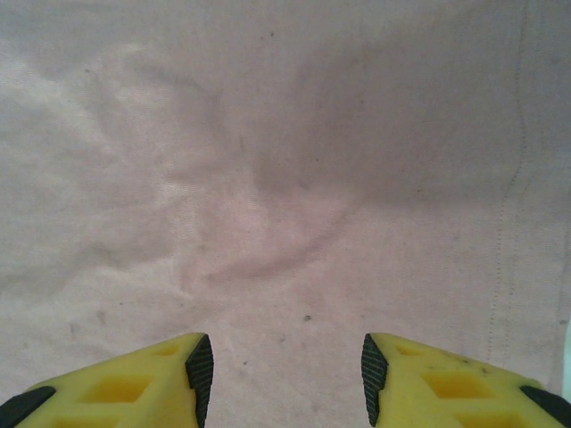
**Measure the lightly creased t-shirt at x=268, y=178 to the point at x=127, y=100, straight line. Use metres. No need to be exact. Tell me briefly.**
0.09 metres or so.

**Give the depth of the lightly creased t-shirt at x=268, y=178 relative to the camera. Use metres. No need to be exact. Tell me briefly.**
Depth: 0.17 metres.

**How far off is the point at x=350, y=291 from whoever took this picture? Use metres. No need to be exact. Tell me briefly.**
Roughly 0.17 metres from the viewpoint.

